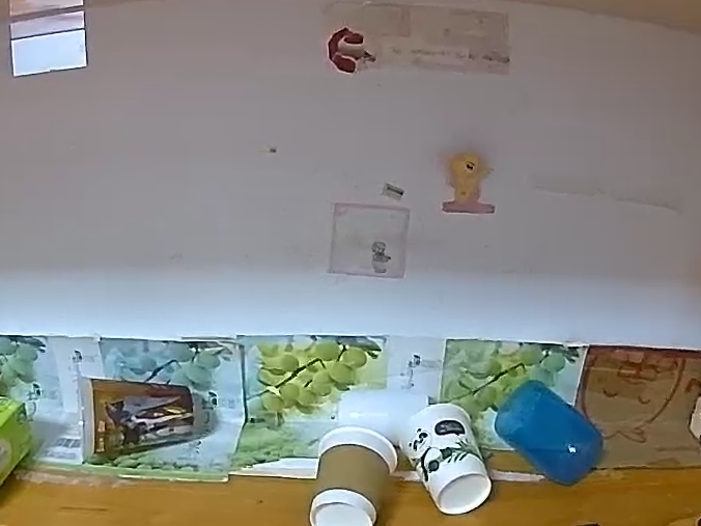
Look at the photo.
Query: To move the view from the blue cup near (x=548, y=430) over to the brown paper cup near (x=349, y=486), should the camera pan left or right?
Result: Left.
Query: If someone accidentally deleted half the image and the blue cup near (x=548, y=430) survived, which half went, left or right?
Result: Left.
